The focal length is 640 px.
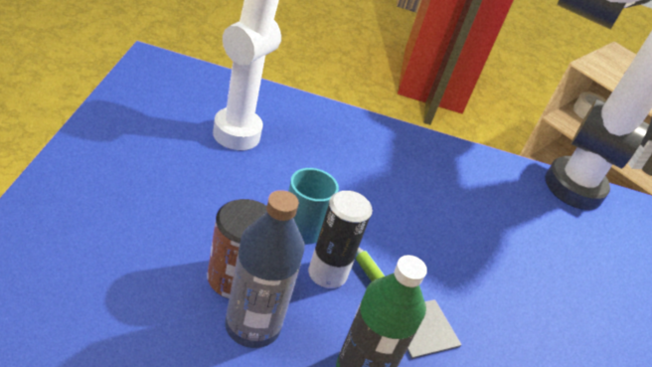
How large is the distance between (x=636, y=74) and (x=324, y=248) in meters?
0.55

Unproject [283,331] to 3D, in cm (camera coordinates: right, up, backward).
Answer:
(-5.1, -18.0, -77.0)

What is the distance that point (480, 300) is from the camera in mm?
879

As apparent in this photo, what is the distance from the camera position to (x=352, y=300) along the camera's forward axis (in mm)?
829

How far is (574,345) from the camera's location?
855 millimetres

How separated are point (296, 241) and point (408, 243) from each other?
316 millimetres

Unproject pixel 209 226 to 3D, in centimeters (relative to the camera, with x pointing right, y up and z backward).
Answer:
(-15.8, -5.8, -87.2)

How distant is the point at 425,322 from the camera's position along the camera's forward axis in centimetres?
82.0

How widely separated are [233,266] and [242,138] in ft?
0.96

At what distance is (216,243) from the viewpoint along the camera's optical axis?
74.4 cm

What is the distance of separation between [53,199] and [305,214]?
328 mm

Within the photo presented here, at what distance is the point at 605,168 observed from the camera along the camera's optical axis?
41.75 inches

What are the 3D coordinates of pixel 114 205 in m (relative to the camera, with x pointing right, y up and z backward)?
(-0.281, -0.030, -0.863)

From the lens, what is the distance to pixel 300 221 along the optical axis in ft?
2.81

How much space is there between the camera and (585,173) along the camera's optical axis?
1070 millimetres

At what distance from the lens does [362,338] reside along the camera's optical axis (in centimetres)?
67.6
